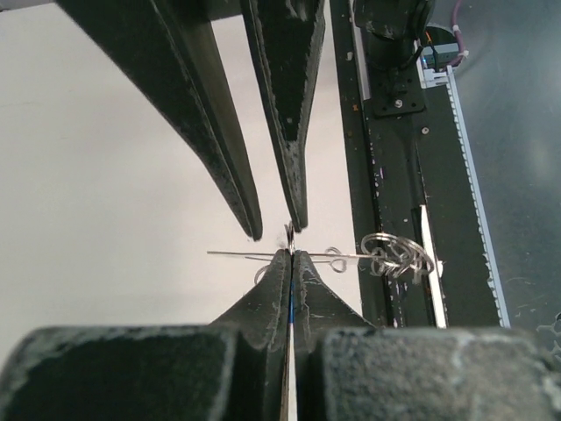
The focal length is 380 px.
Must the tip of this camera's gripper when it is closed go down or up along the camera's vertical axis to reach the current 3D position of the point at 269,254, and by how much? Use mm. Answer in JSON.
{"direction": "down", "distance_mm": 40}

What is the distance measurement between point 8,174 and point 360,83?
0.579 metres

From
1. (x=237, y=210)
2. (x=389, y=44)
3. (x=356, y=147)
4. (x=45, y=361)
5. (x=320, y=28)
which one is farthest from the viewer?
(x=356, y=147)

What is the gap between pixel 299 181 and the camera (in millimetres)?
119

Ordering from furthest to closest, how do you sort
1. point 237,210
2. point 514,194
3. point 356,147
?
point 356,147, point 514,194, point 237,210

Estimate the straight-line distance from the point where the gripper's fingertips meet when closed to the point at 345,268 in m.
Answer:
0.341

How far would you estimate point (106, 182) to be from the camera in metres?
0.583

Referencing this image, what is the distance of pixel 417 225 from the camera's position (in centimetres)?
46.8

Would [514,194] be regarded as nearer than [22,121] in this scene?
Yes

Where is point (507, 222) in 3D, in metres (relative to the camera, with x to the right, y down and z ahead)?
(0.279, 0.015, 0.447)

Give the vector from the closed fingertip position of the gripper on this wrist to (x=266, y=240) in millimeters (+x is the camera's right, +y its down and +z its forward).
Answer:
(-24, 22, 358)

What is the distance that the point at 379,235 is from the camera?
0.472m

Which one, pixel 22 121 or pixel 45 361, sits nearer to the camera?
pixel 45 361

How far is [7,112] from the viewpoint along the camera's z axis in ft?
2.189

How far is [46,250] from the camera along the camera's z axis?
0.567m

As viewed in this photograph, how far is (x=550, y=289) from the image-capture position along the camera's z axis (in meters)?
0.415

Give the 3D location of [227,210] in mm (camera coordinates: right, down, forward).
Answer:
(-73, 1, 531)

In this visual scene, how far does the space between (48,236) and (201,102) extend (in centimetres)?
57.8

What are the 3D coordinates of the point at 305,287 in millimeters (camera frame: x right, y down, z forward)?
(7, 21, 104)

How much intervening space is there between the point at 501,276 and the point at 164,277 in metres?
0.427

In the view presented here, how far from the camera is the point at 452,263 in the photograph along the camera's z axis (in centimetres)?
44.5

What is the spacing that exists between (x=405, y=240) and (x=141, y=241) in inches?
14.18

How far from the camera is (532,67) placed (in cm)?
50.4

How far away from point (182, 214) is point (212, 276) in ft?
0.337

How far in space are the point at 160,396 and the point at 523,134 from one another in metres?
0.565

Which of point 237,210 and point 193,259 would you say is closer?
point 237,210

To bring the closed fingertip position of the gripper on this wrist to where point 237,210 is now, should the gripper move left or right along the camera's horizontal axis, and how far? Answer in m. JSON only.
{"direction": "left", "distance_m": 0.019}
